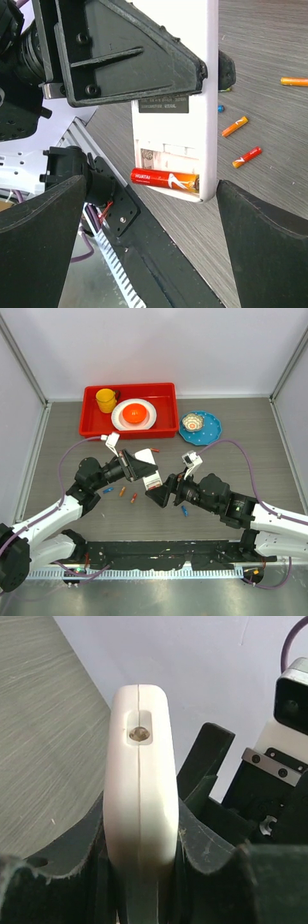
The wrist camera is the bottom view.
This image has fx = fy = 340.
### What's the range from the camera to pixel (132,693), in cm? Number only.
10.2

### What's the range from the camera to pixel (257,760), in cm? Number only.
23.5

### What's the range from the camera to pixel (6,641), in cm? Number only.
51.7

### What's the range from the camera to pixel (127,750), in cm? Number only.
8.9

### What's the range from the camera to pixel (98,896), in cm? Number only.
7.6

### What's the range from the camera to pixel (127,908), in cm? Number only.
9.4

